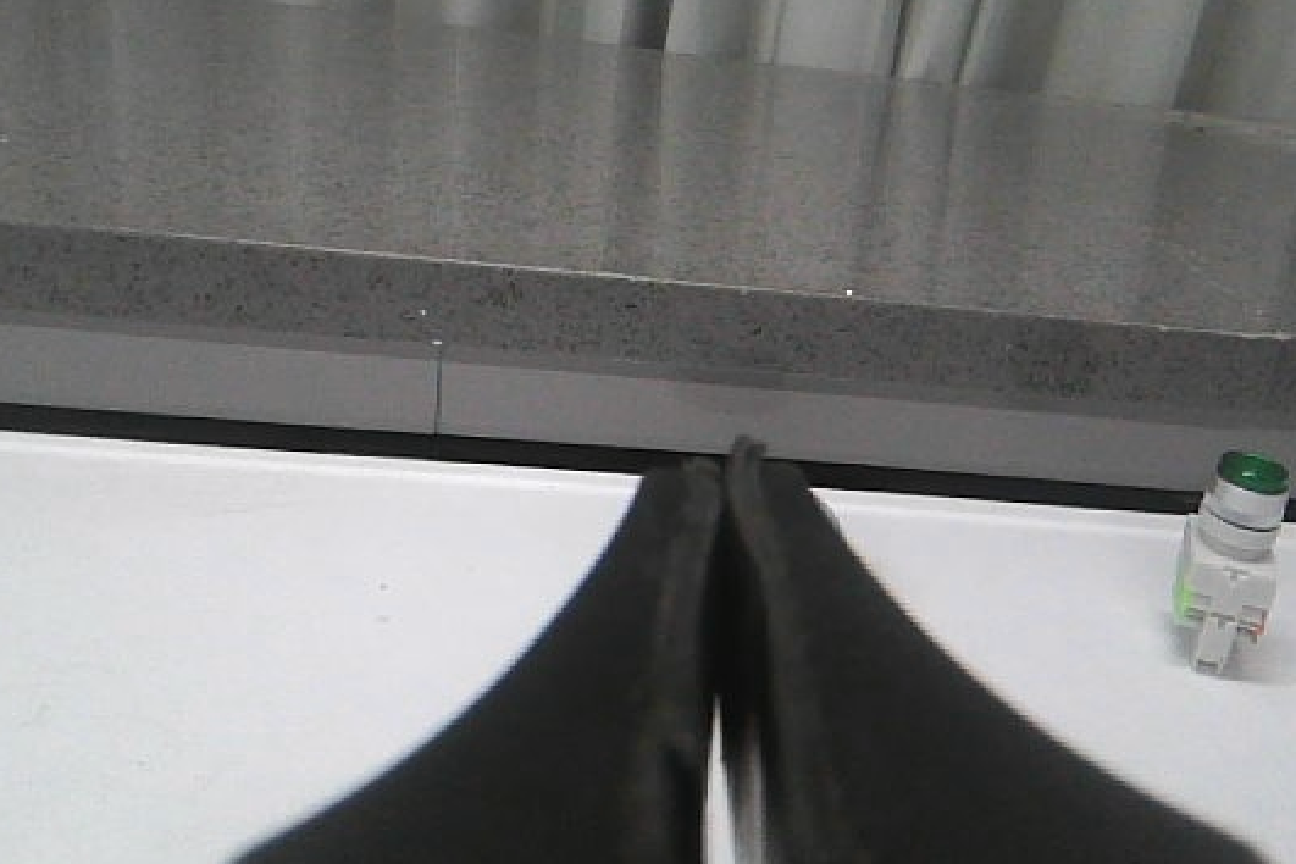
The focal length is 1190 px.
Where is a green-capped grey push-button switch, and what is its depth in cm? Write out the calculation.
Location: (1231, 560)
Edges: (1214, 669), (1242, 449)
Size in the image = sqrt((1242 - 1214)^2 + (669 - 449)^2) = 222 px
Physical size ≈ 8.4 cm
Depth = focal length * physical size / size in the image = 1190 * 8.4 / 222 = 45.0 cm
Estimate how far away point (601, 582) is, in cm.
9.7
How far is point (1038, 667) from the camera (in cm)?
44.9
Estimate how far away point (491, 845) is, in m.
0.060
